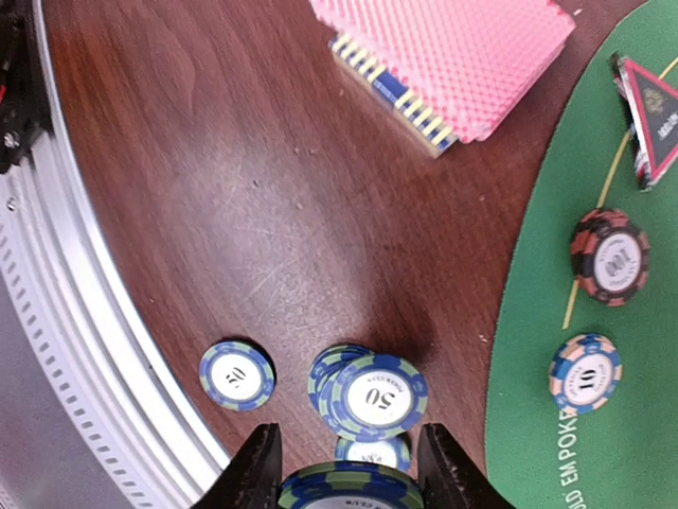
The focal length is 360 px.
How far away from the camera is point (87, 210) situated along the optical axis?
0.178 metres

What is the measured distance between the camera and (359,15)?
113 mm

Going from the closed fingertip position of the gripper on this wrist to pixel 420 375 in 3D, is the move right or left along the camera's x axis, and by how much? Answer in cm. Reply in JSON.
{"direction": "right", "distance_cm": 2.9}

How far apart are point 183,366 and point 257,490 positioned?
0.454 feet

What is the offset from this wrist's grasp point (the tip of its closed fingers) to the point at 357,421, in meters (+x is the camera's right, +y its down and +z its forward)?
(0.004, 0.018, 0.050)

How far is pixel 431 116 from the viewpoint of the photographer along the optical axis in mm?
129

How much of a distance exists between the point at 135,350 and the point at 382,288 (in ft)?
0.492

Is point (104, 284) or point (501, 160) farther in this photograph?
point (104, 284)

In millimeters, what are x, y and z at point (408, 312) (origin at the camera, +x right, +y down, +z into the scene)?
(29, 27, 160)

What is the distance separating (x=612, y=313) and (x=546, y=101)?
0.109 metres

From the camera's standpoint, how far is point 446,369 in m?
0.161

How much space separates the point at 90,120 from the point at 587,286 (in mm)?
281

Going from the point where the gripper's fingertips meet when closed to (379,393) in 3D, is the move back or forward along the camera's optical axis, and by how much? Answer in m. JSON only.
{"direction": "forward", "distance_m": 0.046}

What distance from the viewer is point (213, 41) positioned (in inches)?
6.14

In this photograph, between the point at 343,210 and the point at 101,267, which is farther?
the point at 101,267

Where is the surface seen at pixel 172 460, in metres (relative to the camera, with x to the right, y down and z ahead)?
(-0.114, 0.138, 0.191)

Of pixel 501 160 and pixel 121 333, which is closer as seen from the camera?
pixel 501 160

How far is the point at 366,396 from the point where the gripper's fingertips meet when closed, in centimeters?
4.8

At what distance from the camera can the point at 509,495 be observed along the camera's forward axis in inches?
6.44

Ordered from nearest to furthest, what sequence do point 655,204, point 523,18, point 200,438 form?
point 523,18
point 655,204
point 200,438

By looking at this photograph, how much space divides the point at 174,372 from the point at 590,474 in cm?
25.9

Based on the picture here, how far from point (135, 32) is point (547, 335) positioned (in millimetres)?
280

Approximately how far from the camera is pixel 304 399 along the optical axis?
17.3cm

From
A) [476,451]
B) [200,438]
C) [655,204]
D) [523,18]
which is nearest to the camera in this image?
[523,18]

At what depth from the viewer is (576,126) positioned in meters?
0.136

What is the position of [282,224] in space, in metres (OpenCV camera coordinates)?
(-0.028, -0.013, 0.163)

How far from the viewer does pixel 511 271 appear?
0.491ft
